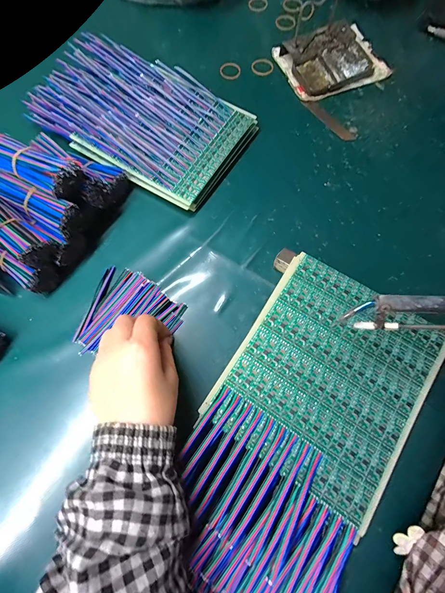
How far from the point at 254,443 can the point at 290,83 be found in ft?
1.666

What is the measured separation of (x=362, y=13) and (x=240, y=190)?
0.433 meters

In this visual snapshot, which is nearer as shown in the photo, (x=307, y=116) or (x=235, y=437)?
(x=235, y=437)

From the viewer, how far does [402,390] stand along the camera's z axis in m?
0.259

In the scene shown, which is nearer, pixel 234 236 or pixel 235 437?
pixel 235 437

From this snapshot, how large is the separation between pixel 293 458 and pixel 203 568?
0.111 m

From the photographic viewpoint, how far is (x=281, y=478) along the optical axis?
24.2cm

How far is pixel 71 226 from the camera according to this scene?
321mm

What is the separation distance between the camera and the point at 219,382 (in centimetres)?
27.0

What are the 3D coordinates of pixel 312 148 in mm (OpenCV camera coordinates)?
(128, -210, 398)

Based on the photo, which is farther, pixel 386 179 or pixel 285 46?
pixel 285 46

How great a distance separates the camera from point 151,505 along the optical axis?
18.2cm

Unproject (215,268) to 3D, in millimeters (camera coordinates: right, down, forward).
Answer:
(-9, -34, 345)

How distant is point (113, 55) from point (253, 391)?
1.601 ft

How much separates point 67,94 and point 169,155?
165 millimetres

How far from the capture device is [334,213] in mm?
366

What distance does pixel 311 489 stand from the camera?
0.778ft

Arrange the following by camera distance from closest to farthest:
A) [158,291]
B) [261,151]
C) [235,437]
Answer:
1. [235,437]
2. [158,291]
3. [261,151]

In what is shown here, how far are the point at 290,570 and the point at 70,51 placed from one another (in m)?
0.659

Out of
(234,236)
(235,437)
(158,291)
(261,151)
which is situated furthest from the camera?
(261,151)

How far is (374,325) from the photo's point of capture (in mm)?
220

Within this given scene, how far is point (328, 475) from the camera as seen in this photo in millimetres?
240

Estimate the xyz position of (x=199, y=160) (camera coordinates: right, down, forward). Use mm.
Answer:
(-30, -181, 371)
